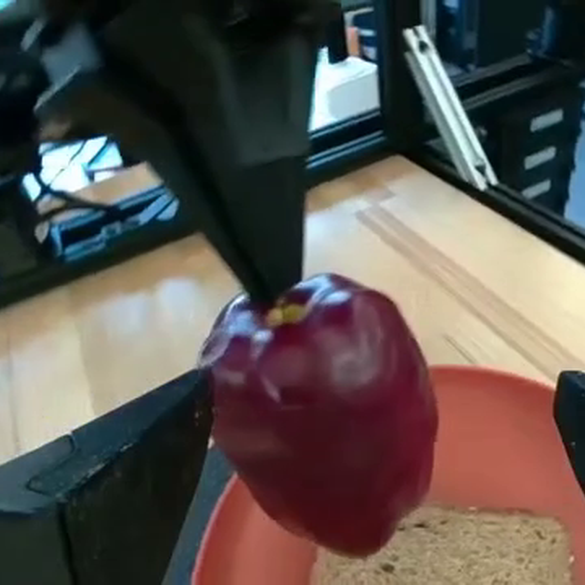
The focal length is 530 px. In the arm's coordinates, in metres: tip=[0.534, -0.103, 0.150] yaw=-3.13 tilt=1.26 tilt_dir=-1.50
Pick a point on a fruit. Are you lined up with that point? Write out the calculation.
Fruit: pixel (312, 359)
Going straight down, the gripper lands at: (399, 498)
Offset right in the image ≈ -0.016 m
Offset up in the image ≈ 0.019 m
Image right, in the arm's axes = (cos(yaw), sin(yaw)) = (cos(-3.13), sin(-3.13)) = (-1.000, -0.012)
Image up, in the arm's axes = (-sin(yaw), cos(yaw)) = (0.012, -1.000)
Move = offset right × image right + offset up × image up = -0.016 × (-1.000, -0.012) + 0.019 × (0.012, -1.000) = (0.016, -0.019) m
Target = tip + move = (0.534, -0.103) + (0.016, -0.019) = (0.550, -0.122) m
Length of the move = √(0.016² + (-0.019)²) = 0.025 m
Lined up (within 0.02 m)? 0.025 ≥ 0.02, so no
